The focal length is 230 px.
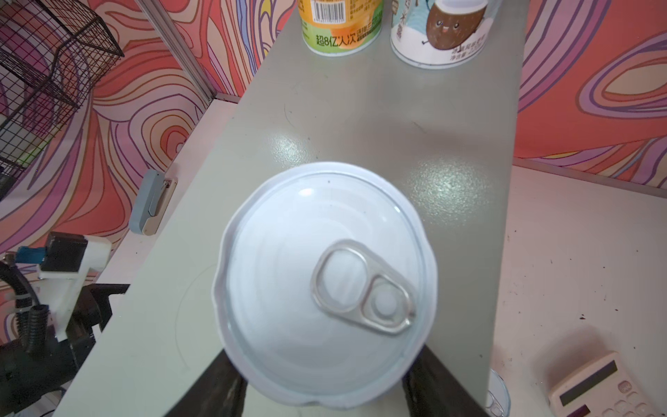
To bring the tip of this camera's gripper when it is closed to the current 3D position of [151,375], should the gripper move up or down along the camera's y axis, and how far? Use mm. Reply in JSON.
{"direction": "down", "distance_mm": 39}

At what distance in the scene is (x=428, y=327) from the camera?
0.225ft

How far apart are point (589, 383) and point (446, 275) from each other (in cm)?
42.5

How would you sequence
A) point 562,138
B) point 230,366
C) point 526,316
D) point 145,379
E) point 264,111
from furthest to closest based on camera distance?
point 562,138 > point 526,316 > point 264,111 > point 145,379 > point 230,366

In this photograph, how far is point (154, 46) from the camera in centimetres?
60.2

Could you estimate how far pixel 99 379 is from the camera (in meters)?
0.14

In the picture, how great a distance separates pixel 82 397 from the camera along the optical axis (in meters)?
0.14

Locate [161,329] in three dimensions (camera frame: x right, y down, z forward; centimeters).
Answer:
(-9.6, 6.9, 14.2)

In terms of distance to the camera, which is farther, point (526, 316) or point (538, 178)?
point (538, 178)

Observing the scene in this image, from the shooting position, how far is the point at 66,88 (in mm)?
469

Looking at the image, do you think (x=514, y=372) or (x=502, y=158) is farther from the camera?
(x=514, y=372)

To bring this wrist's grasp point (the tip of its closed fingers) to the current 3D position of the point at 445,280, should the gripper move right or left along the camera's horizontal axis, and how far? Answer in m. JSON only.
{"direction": "right", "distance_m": 0.070}

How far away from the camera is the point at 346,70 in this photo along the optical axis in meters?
0.20

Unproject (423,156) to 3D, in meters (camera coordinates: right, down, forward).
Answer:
(0.070, -0.033, 0.158)

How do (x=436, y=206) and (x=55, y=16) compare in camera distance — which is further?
(x=55, y=16)

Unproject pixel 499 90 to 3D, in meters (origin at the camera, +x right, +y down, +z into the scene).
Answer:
(0.129, -0.079, 0.168)

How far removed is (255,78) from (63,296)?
0.909 ft

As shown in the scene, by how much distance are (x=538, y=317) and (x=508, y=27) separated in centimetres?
44.0

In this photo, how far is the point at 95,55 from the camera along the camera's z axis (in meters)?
0.47

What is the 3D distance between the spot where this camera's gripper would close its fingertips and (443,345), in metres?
0.07

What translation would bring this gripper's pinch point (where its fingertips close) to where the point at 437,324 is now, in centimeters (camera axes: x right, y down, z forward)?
(6.2, 0.6, 2.7)

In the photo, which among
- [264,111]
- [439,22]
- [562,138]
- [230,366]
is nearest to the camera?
[230,366]

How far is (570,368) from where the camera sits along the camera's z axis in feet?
1.22

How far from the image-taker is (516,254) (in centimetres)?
44.5

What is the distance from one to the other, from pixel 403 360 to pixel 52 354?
1.086ft

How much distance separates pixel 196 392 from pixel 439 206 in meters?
0.14

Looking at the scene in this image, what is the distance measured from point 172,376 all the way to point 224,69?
0.74m
